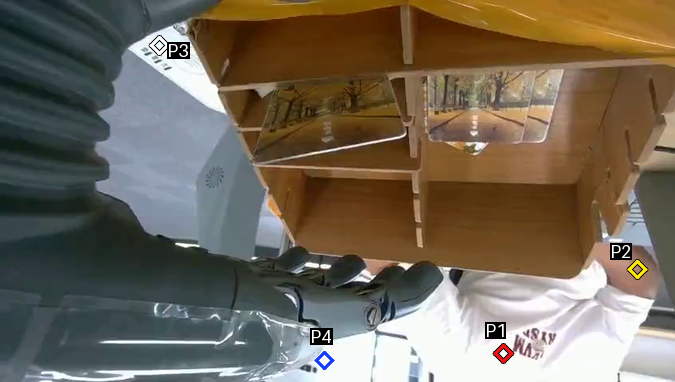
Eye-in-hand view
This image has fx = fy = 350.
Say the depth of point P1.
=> The range from the camera to point P1 is 25.2 in.
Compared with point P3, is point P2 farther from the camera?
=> Yes.
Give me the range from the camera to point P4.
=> Looking through the camera, point P4 is about 200.2 in away.
